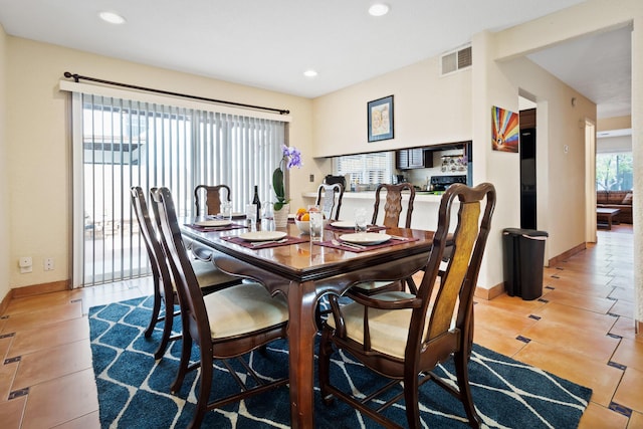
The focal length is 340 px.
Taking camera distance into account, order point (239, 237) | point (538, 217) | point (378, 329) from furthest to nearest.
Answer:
point (538, 217), point (239, 237), point (378, 329)

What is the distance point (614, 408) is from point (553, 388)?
24 centimetres

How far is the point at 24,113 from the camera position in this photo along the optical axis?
3.19 metres

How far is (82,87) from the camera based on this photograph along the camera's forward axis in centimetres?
338

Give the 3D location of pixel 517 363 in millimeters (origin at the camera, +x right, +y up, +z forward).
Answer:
(1164, -882, 2004)

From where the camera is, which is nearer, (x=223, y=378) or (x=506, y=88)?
(x=223, y=378)

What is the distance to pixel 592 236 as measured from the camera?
233 inches

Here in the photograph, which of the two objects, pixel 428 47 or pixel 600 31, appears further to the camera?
pixel 428 47

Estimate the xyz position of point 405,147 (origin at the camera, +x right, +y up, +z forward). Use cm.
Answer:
(101, 81, 405)

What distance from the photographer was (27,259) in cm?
325

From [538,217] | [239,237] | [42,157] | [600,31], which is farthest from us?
[538,217]

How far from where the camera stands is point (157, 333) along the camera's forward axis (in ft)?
8.00

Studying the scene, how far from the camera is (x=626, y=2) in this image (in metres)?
2.41

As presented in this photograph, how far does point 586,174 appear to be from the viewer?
5.60 m

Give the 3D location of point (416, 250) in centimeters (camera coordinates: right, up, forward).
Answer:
(46, -17, 163)

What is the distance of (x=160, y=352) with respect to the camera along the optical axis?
2033mm

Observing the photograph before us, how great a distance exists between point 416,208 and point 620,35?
252cm

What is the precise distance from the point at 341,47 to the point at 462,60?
124 centimetres

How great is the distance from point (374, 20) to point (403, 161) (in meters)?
2.63

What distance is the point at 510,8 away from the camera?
106 inches

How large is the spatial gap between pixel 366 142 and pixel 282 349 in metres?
3.11

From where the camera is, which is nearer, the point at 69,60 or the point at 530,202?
the point at 69,60

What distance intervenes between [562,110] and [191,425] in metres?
5.48
